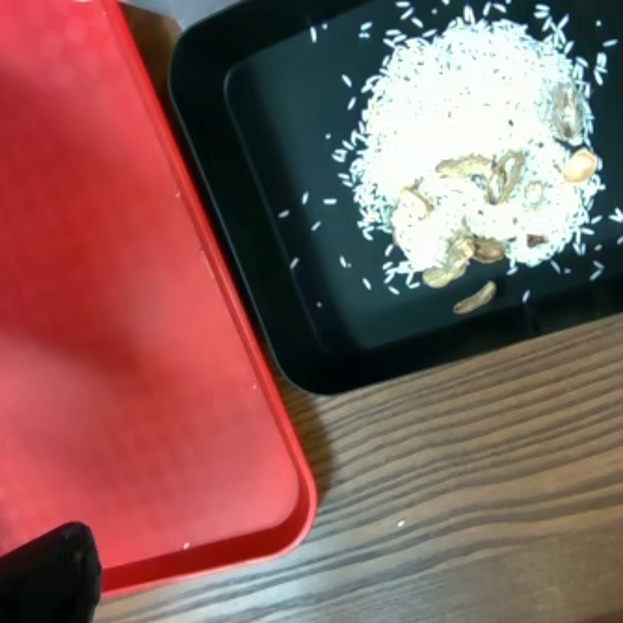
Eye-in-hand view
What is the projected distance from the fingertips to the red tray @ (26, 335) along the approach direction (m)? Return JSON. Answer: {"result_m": 0.265}
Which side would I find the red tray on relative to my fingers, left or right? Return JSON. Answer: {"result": "left"}
